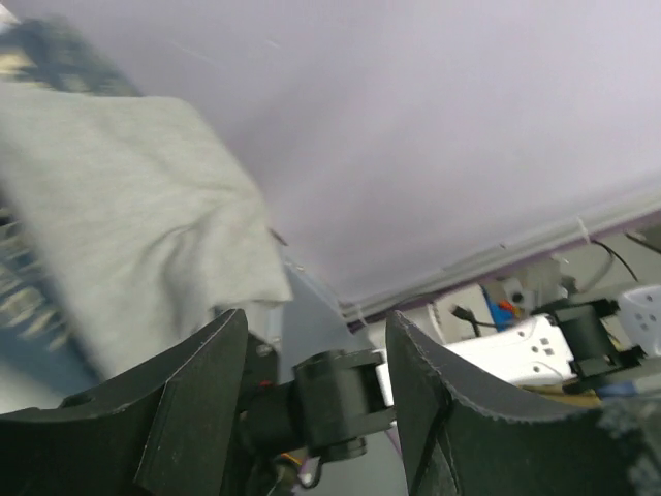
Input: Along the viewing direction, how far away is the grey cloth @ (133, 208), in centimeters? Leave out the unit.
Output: 29.2
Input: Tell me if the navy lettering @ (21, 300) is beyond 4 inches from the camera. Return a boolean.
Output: true
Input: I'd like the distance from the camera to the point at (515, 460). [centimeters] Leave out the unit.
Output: 5.1
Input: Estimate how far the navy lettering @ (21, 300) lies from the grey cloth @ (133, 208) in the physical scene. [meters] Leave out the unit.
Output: 0.099
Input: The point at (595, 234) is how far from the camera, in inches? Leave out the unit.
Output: 23.8
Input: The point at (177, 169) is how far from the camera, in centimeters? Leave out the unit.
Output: 33.8
